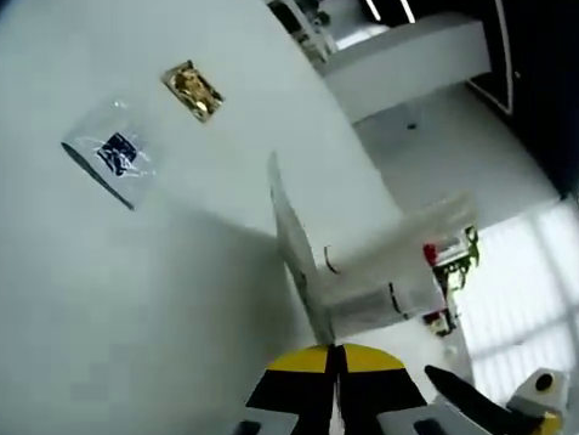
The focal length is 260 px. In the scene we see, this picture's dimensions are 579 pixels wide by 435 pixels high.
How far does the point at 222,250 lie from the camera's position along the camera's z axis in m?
0.177

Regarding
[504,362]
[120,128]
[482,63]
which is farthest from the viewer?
[482,63]

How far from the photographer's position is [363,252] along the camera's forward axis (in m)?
0.225

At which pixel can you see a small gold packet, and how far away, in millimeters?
(192, 90), 212 millimeters

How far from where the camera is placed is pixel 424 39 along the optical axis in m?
1.900

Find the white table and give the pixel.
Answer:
(97, 337)

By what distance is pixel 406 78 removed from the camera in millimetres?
2309

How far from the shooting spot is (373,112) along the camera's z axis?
2.752 m

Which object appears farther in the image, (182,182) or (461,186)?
(461,186)

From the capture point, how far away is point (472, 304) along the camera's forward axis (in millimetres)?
1749

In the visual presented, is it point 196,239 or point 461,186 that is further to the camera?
point 461,186

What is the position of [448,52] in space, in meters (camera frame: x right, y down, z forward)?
(1.599, -1.831, 1.949)

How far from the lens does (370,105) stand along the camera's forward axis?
105.08 inches

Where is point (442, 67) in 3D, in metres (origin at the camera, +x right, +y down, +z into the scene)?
(1.586, -1.706, 2.105)

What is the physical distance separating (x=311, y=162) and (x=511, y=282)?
2.332 metres

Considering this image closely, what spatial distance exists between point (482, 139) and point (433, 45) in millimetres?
1264

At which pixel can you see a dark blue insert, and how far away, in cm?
(115, 154), 12.6 cm

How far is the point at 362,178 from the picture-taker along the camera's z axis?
2.630 feet

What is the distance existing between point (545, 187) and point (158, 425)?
10.347ft

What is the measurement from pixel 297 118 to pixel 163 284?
1.344 ft
